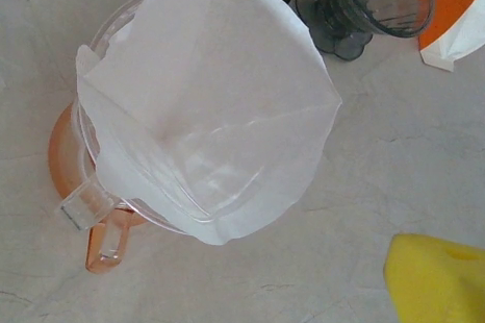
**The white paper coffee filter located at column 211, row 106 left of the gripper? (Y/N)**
N.

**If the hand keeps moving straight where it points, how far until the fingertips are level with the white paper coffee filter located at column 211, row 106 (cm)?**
10.8

